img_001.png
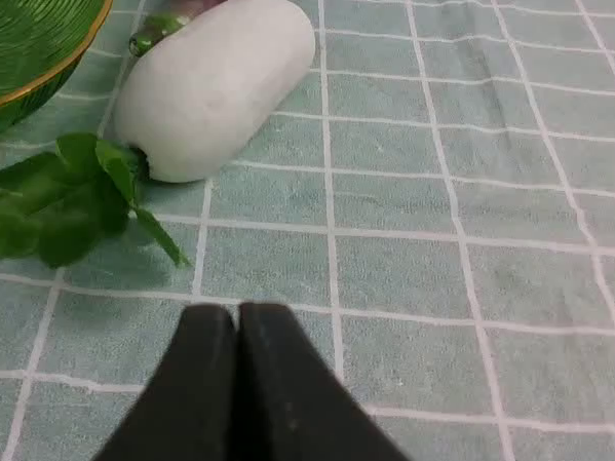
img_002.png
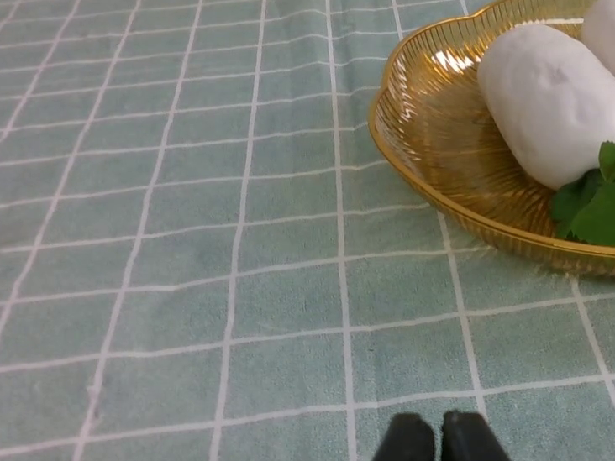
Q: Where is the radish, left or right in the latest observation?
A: right
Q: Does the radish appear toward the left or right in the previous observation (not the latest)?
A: left
